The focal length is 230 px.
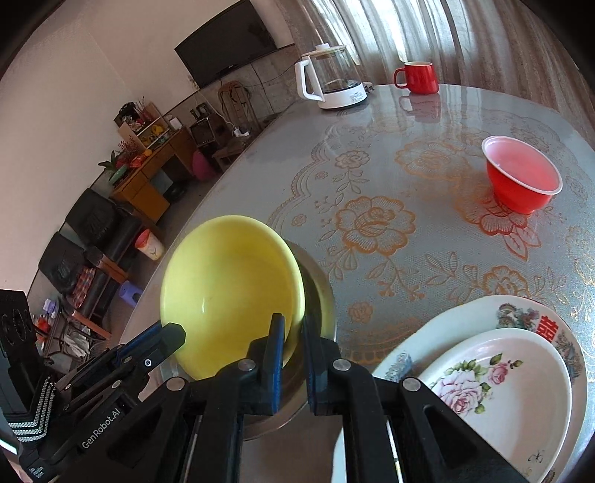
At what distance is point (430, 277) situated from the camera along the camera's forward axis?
0.575 ft

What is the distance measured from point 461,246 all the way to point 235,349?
220mm

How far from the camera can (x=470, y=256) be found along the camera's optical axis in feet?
0.547

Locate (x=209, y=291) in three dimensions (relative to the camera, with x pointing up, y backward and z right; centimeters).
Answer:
(-2.6, -17.4, -6.6)

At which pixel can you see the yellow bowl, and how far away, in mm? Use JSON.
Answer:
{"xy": [231, 290], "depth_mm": 170}

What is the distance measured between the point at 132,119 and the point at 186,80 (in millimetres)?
972

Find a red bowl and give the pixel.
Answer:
[521, 178]

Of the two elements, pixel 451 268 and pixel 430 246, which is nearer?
pixel 451 268

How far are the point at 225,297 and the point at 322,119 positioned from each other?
47.8 centimetres

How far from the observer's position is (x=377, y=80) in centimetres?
120.8

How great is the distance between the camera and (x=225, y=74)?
61.62 inches

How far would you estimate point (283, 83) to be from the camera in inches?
61.61

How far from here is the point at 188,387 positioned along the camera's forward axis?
0.214 ft

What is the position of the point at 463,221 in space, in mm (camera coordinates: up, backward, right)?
(39, -189, 181)

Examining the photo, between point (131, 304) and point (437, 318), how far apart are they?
2.341m

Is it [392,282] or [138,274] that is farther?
[138,274]

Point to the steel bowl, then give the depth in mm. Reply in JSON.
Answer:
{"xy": [319, 293], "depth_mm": 152}

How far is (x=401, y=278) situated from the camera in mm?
188

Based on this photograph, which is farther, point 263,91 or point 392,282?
point 263,91

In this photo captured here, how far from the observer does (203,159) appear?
2340mm
